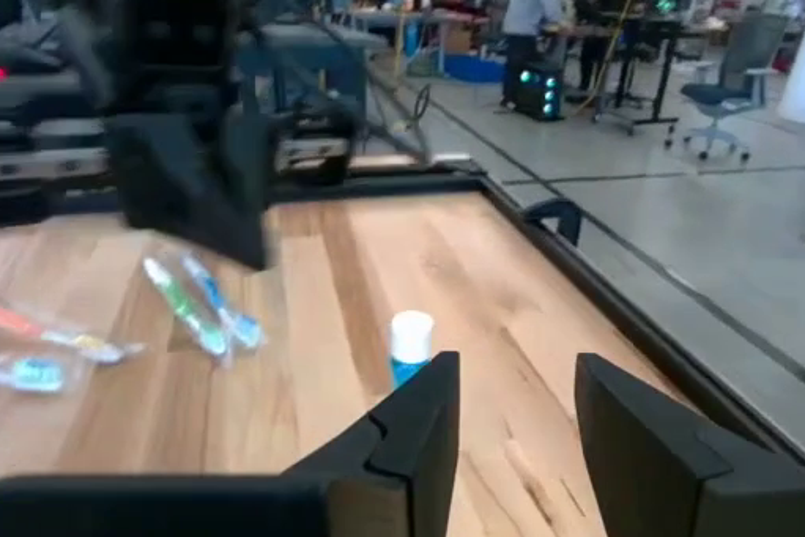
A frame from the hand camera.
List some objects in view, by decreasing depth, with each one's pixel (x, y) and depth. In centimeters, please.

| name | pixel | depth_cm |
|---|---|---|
| blue box | [467, 68] | 585.6 |
| black computer tower | [536, 93] | 472.5 |
| gray office chair | [755, 41] | 365.1 |
| packaged toothbrush | [244, 329] | 40.7 |
| packaged toothbrush | [205, 331] | 40.1 |
| blue bottle with white cap | [411, 331] | 27.3 |

